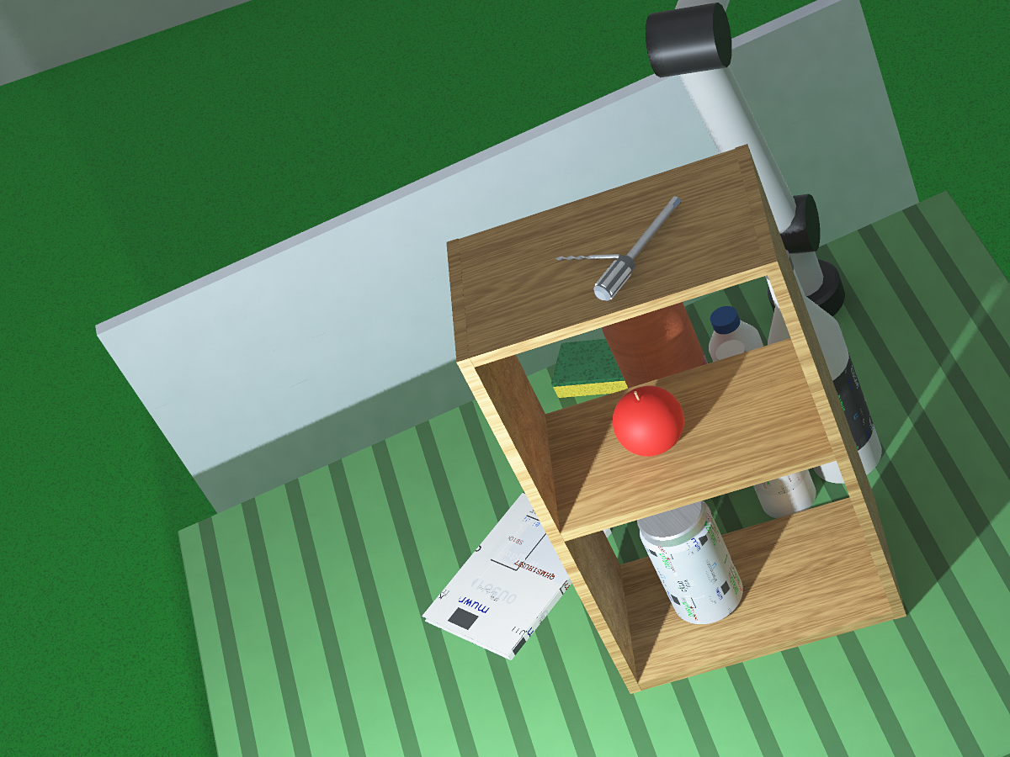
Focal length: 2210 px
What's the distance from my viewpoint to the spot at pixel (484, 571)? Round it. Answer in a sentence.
The distance between the camera and the spot at pixel (484, 571) comes out to 2.4 m.
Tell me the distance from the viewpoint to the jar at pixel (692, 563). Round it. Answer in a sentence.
From the lens, the jar at pixel (692, 563) is about 2.2 m away.
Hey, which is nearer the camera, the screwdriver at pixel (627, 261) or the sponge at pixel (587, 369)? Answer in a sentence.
Comparing the screwdriver at pixel (627, 261) and the sponge at pixel (587, 369), the smaller distance from the camera belongs to the screwdriver.
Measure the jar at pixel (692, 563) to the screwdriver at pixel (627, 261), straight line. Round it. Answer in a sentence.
The distance from the jar at pixel (692, 563) to the screwdriver at pixel (627, 261) is 0.4 m.
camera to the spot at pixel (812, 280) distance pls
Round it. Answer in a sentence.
In this image, the depth of the spot at pixel (812, 280) is roughly 2.5 m.
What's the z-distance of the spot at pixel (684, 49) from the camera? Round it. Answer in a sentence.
From the look of it, the spot at pixel (684, 49) is 2.2 m from the camera.
